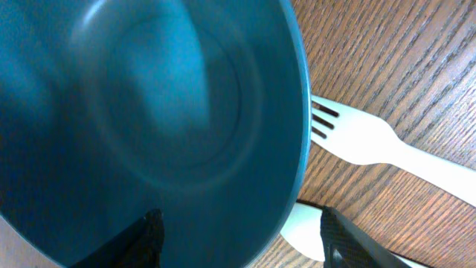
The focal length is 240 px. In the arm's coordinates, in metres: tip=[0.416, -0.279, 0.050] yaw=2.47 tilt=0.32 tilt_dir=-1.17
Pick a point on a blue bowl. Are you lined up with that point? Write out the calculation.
Blue bowl: at (156, 103)
Where the gripper would land: (261, 168)
Offset right in the picture ~ -0.066 m
Offset up in the picture ~ 0.035 m
Picture right, in the arm's axes = (cos(yaw), sin(yaw)) = (cos(2.47), sin(2.47)) = (-0.783, 0.622)
Picture up, in the arm's axes = (-sin(yaw), cos(yaw)) = (-0.622, -0.783)
Move = offset right * picture right + offset up * picture up = -0.066 * (-0.783, 0.622) + 0.035 * (-0.622, -0.783) = (0.030, -0.068) m
Target = tip + move = (0.416, -0.279) + (0.030, -0.068) = (0.446, -0.347) m
Distance to move = sqrt(0.030**2 + (-0.068)**2) = 0.074 m
Lined up (within 0.02 m)? 0.074 >= 0.02, so no
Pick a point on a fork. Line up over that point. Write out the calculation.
Fork: at (354, 134)
Where the gripper would land: (261, 168)
Offset right in the picture ~ 0.046 m
Offset up in the picture ~ 0.027 m
Picture right, in the arm's axes = (cos(yaw), sin(yaw)) = (cos(2.47), sin(2.47)) = (-0.783, 0.622)
Picture up, in the arm's axes = (-sin(yaw), cos(yaw)) = (-0.622, -0.783)
Move = offset right * picture right + offset up * picture up = 0.046 * (-0.783, 0.622) + 0.027 * (-0.622, -0.783) = (-0.053, 0.007) m
Target = tip + move = (0.416, -0.279) + (-0.053, 0.007) = (0.363, -0.272) m
Distance to move = sqrt((-0.053)**2 + 0.007**2) = 0.053 m
Lined up to begin with (within 0.02 m)? 0.053 >= 0.02, so no
